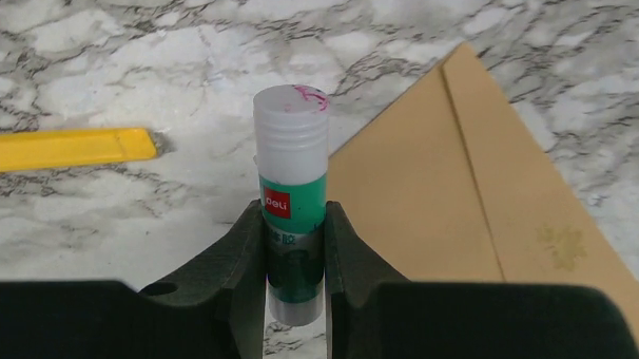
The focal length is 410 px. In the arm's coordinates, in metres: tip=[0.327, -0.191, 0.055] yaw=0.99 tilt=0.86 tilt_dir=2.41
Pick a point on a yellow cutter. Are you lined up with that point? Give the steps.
Yellow cutter: at (58, 148)
Spot straight below the gripper: (297, 210)
Gap right in the image ≈ -0.092 m
Gap up in the image ≈ 0.023 m
Image right, in the arm's axes = (cos(yaw), sin(yaw)) = (cos(0.99), sin(0.99)) = (0.549, 0.836)
Image up, in the arm's axes = (-sin(yaw), cos(yaw)) = (-0.836, 0.549)
Move = gap right · image right + gap up · image up = -0.092 · (0.549, 0.836) + 0.023 · (-0.836, 0.549) = (-0.070, -0.064) m
New position = tip + move = (0.327, -0.191) + (-0.070, -0.064) = (0.257, -0.255) m
Distance to move = √((-0.070)² + (-0.064)²) = 0.095 m
Lined up (within 0.02 m)? 0.095 ≥ 0.02, so no
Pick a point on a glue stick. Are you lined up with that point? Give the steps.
Glue stick: at (290, 111)
Spot straight below the gripper: (297, 210)
Gap right in the image ≈ -0.008 m
Gap up in the image ≈ 0.032 m
Image right, in the arm's axes = (cos(yaw), sin(yaw)) = (cos(0.99), sin(0.99)) = (0.549, 0.836)
Image up, in the arm's axes = (-sin(yaw), cos(yaw)) = (-0.836, 0.549)
Move = gap right · image right + gap up · image up = -0.008 · (0.549, 0.836) + 0.032 · (-0.836, 0.549) = (-0.031, 0.011) m
New position = tip + move = (0.327, -0.191) + (-0.031, 0.011) = (0.296, -0.180) m
Distance to move = √((-0.031)² + 0.011²) = 0.033 m
Lined up (within 0.02 m)? 0.033 ≥ 0.02, so no
